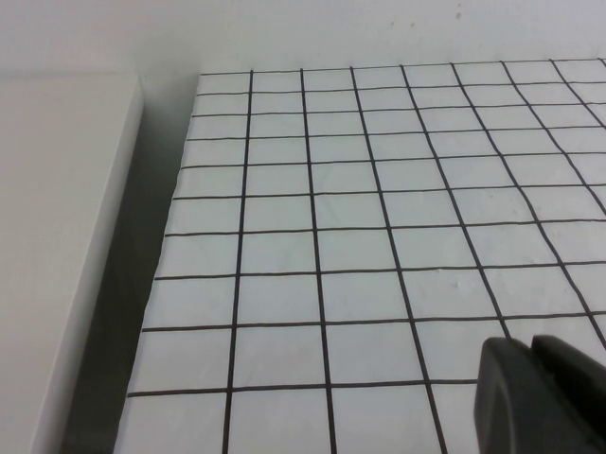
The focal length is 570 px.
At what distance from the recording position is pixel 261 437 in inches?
11.07

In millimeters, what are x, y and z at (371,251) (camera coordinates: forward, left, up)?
(384, -49, -11)

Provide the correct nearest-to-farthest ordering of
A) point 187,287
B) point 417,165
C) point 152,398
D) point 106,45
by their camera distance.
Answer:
point 152,398, point 187,287, point 417,165, point 106,45

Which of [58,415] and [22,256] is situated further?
[22,256]

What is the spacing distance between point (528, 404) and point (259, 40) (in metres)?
0.55

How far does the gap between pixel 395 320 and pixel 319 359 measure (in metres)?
0.05

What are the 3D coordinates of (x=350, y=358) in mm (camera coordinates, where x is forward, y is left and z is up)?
(316, -28, -69)

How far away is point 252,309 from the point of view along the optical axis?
0.34 m

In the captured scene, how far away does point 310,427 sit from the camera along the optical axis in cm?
28.5

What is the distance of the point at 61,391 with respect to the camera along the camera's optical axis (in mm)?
313

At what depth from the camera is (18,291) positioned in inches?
14.07

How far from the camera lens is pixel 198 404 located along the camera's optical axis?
0.30 metres

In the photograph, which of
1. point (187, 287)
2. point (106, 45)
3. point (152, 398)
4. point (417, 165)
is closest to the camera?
point (152, 398)

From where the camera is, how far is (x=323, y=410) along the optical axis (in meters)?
0.29

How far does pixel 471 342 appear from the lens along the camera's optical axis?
323mm

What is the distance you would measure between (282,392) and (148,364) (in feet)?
0.25

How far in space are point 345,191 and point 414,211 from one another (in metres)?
0.06

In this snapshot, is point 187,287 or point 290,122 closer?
point 187,287

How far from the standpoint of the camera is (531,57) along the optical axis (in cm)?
61.2

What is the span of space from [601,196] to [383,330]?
215 millimetres

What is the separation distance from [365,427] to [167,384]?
0.348ft

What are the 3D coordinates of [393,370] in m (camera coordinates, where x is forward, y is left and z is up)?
(0.310, -0.051, -0.074)
